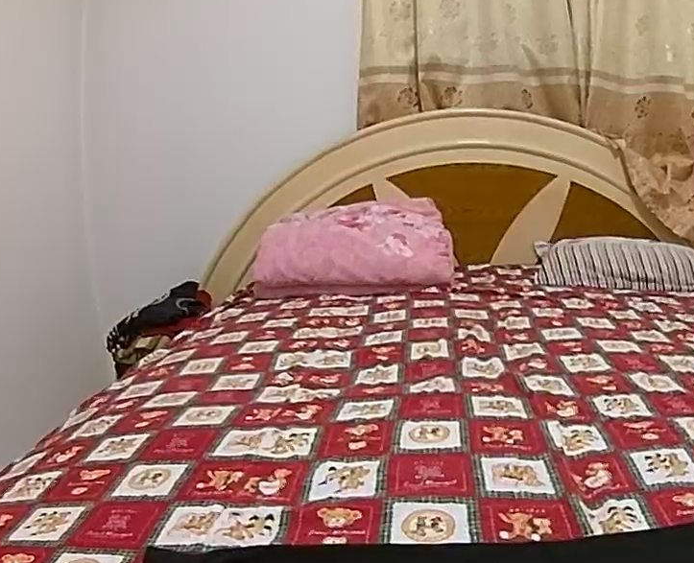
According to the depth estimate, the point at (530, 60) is one hundred ninety-two centimetres from the camera.
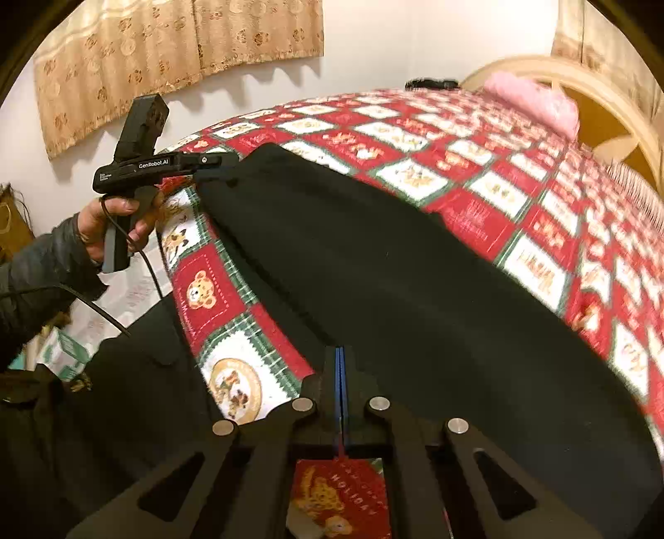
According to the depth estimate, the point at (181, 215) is twenty-six centimetres from the camera.
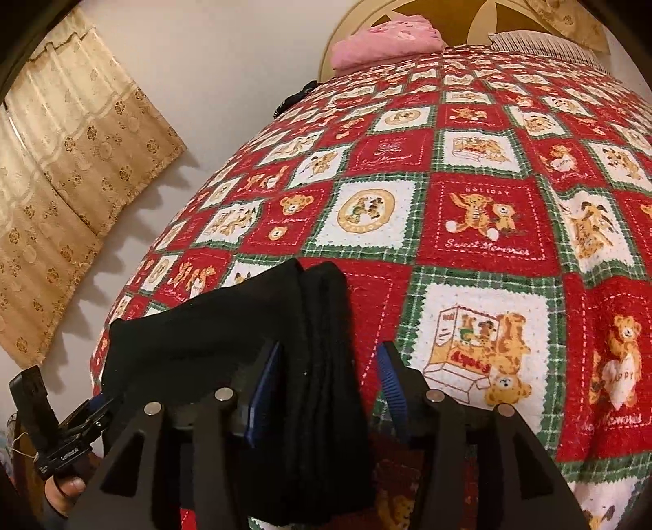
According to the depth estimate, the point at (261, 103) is one hundred fifty-five centimetres from the camera.
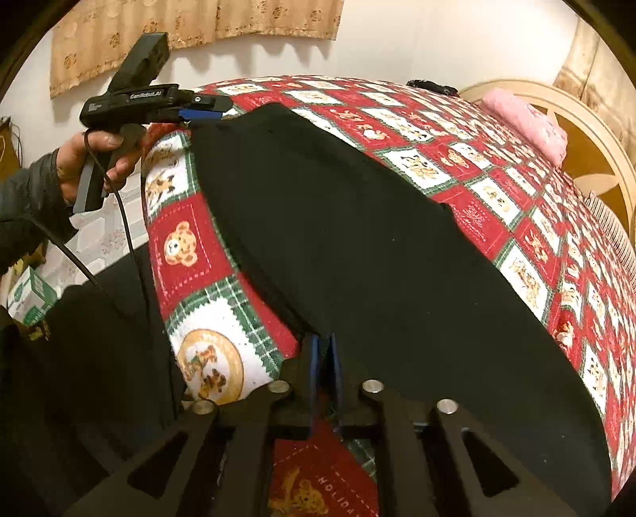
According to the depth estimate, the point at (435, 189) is twenty-four centimetres from the camera.
